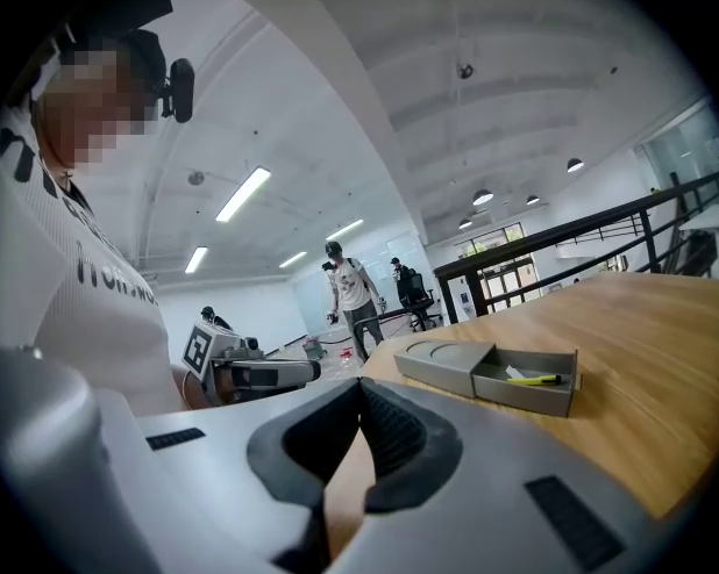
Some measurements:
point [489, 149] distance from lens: 10 feet.
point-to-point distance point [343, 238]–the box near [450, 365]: 20 feet.
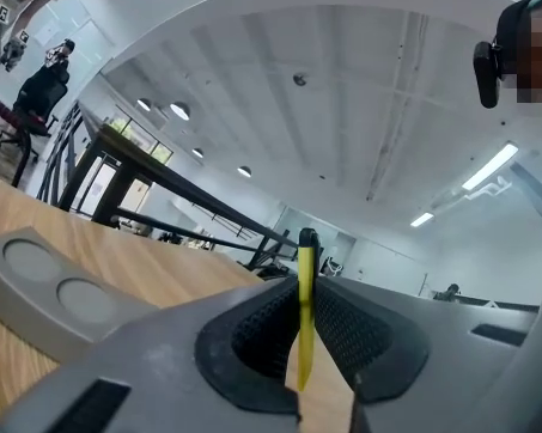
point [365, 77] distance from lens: 6 feet.
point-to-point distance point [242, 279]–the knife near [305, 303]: 3 feet.
